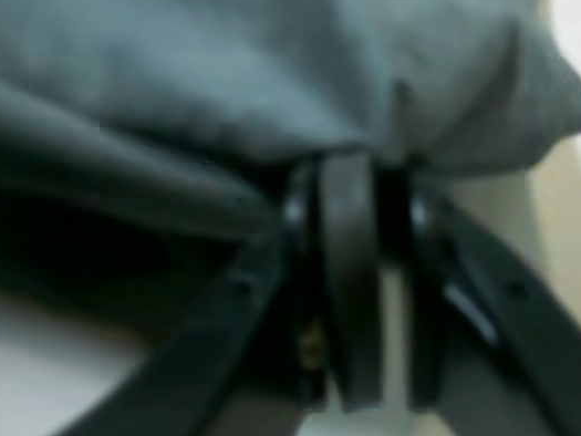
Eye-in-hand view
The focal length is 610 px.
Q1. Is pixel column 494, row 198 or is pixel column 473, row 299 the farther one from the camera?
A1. pixel column 494, row 198

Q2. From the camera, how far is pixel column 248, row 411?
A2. 7.5 centimeters

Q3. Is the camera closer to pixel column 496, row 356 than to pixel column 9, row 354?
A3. yes

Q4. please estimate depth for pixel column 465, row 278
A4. 8.3 centimeters

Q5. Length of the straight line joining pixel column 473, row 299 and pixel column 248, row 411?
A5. 3.3 centimeters

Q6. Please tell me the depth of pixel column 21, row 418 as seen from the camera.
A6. 18.6 centimeters

